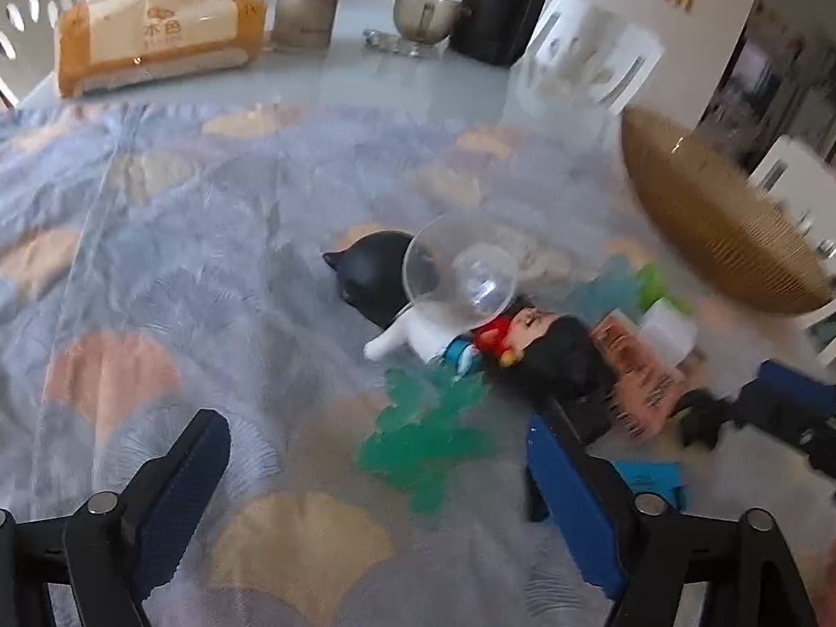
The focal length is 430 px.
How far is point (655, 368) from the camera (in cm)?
17.1
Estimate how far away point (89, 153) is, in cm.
21.8
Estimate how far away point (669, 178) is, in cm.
23.8
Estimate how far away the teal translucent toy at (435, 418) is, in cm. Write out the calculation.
True size ≈ 4.7 cm
Edges: (407, 499), (453, 368)
Apparent size = √((453 − 407)² + (499 − 368)²) = 139 px
Distance from the camera = focal length × true size / apparent size = 430 × 4.7 / 139 = 14.5 cm
